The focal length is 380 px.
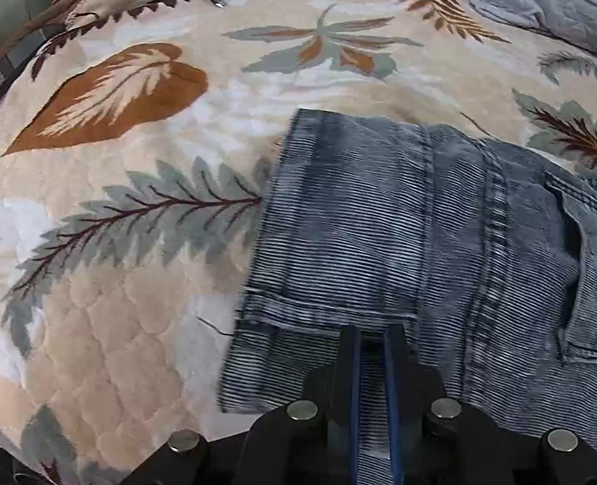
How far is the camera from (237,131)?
0.769 feet

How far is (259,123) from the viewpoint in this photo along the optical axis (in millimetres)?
239

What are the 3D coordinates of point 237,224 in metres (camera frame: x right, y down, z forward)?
(-0.033, -0.009, 0.202)

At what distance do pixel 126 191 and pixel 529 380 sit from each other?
9.18 inches

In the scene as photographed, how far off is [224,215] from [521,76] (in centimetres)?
33.0

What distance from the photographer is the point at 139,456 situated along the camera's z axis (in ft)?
0.50

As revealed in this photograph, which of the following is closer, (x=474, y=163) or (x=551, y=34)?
(x=474, y=163)

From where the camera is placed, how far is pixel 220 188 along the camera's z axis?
0.21 m

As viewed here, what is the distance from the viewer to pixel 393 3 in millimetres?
353

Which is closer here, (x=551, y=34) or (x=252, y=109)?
(x=252, y=109)

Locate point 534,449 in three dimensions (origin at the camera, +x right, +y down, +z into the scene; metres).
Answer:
(0.048, 0.045, 0.061)

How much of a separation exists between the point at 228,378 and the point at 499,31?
0.47 metres

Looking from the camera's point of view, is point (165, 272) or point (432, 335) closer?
point (432, 335)

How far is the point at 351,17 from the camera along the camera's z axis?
0.33 metres

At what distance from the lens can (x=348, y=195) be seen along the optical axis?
0.537 feet

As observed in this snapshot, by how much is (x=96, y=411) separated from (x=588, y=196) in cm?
30.6

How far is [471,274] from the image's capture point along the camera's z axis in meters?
0.15

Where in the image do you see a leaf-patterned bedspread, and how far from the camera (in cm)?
(122, 123), 23.2 cm
